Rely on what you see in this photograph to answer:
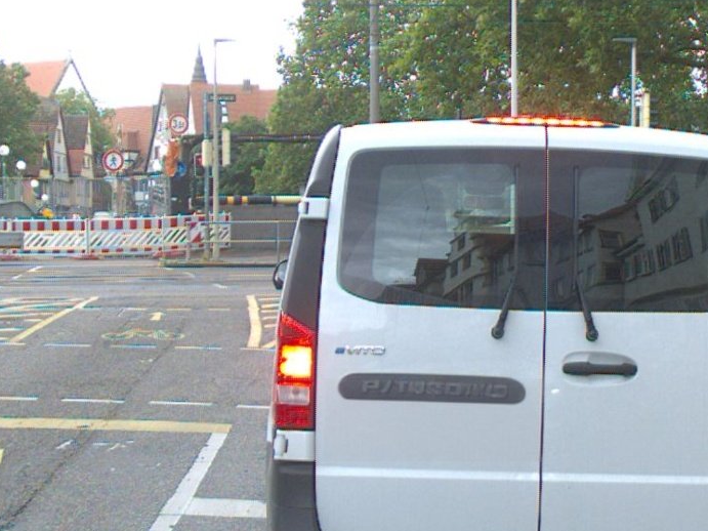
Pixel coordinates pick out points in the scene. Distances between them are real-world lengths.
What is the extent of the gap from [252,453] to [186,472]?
2.79 ft

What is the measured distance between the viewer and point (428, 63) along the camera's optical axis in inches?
1928

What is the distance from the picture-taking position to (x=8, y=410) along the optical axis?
12824mm

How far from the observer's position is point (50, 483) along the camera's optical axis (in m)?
9.70

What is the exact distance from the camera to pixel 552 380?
5.44m

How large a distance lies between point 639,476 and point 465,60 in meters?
43.3

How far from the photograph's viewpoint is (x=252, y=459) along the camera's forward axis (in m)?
10.8

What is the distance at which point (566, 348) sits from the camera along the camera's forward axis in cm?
541

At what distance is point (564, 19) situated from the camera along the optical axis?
49059mm

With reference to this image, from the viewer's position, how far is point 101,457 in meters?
10.6

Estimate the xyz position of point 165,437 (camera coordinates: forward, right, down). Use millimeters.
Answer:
(11522, -1296, 1128)

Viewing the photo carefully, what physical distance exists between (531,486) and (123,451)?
19.3 ft

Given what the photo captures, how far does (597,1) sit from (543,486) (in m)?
37.8

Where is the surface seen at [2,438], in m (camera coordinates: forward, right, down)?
(11.43, -2.38, 1.12)

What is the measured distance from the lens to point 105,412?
12697mm

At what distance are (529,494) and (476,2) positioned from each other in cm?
4402

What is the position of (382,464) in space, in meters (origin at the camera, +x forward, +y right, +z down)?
(5.43, 0.09, 0.62)

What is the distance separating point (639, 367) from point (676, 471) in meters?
0.36
